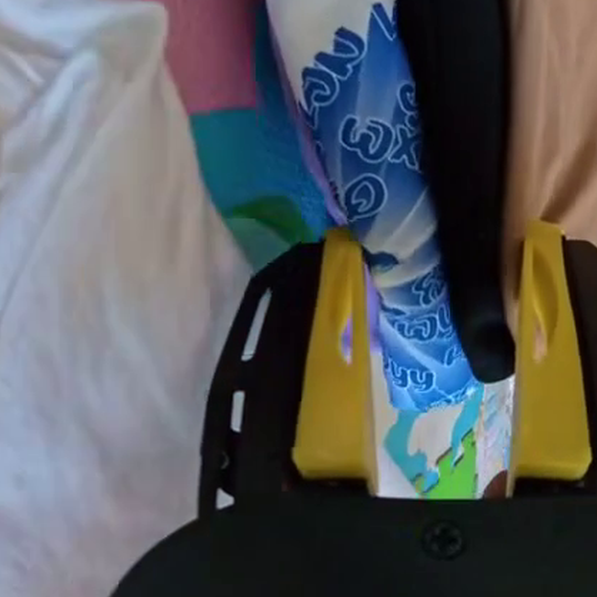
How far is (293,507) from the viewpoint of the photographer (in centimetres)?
5.8

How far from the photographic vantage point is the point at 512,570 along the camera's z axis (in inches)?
1.65

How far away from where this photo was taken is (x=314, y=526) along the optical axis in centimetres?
5.5

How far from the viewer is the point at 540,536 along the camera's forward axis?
43 millimetres

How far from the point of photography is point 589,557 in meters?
0.039

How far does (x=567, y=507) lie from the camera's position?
0.145 ft
